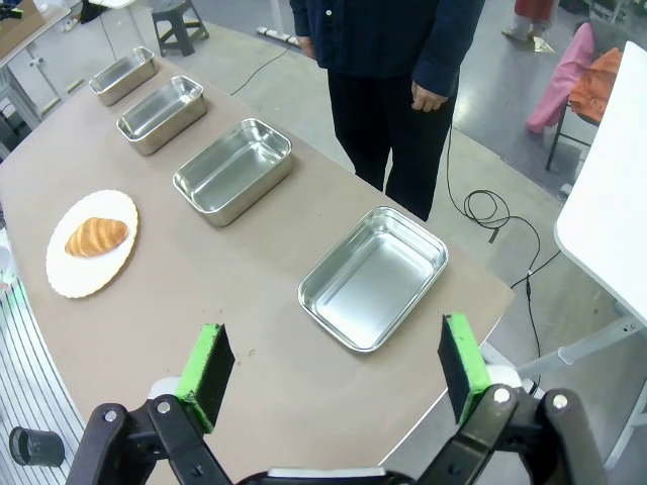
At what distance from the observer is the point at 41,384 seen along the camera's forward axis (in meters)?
0.581

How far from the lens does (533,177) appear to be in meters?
1.620

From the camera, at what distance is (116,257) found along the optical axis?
1.838 feet

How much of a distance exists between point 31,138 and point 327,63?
838 mm

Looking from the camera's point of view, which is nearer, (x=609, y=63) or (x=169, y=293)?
(x=169, y=293)

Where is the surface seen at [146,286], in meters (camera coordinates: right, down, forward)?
(-0.271, 0.051, 0.539)

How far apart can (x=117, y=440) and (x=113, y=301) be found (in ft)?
1.743

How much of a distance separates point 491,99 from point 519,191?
2.333ft

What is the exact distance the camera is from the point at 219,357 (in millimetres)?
125

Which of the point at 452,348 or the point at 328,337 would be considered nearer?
the point at 452,348

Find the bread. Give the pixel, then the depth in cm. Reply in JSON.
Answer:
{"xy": [96, 236], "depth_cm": 55.9}

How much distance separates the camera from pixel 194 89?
0.699 metres

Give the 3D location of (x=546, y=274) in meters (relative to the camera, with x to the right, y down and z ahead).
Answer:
(1.005, 0.090, 1.410)

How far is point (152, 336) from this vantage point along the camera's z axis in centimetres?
50.0

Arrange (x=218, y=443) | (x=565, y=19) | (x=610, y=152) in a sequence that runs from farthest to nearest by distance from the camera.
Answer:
(x=565, y=19)
(x=610, y=152)
(x=218, y=443)

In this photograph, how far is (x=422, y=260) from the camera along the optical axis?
523 mm

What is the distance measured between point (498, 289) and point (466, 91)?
78.30 inches

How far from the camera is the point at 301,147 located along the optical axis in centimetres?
63.7
